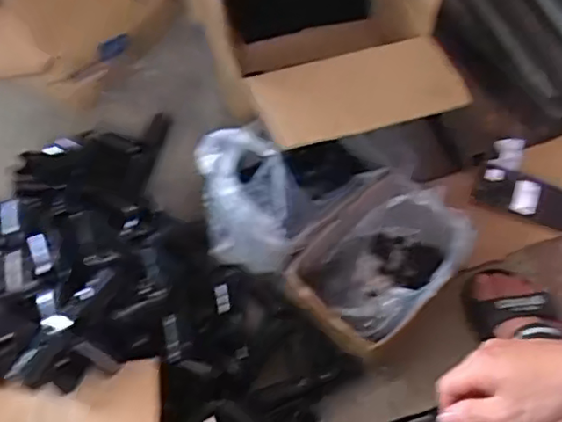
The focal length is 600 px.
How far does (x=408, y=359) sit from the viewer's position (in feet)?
2.46

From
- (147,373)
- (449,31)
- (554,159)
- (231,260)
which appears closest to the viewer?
(147,373)

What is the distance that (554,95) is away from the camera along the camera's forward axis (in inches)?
36.14

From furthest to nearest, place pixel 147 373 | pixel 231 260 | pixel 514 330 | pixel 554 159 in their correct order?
pixel 554 159
pixel 231 260
pixel 514 330
pixel 147 373

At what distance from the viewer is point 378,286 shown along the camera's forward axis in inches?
31.68

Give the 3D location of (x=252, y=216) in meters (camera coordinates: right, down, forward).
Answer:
(-0.035, 0.007, 0.737)

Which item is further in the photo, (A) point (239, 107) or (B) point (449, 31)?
(B) point (449, 31)

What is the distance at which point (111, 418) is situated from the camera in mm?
576

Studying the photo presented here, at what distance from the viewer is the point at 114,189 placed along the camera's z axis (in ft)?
2.78

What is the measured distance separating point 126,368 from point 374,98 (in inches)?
17.28

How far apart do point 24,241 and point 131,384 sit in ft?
0.72

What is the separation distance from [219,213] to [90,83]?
1.098 feet

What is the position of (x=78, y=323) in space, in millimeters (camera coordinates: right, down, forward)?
(-197, 109, 594)

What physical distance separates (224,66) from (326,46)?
267mm

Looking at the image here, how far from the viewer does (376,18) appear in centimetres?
100.8

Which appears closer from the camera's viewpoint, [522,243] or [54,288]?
[54,288]

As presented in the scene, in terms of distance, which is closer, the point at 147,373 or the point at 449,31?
the point at 147,373

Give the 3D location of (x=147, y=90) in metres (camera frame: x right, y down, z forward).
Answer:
(-0.210, -0.190, 0.957)

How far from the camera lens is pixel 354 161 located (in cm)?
87.4

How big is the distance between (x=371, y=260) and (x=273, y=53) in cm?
38.5

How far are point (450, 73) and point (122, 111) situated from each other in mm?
500

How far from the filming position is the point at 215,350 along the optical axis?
0.69 meters

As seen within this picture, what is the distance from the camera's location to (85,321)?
0.60 meters
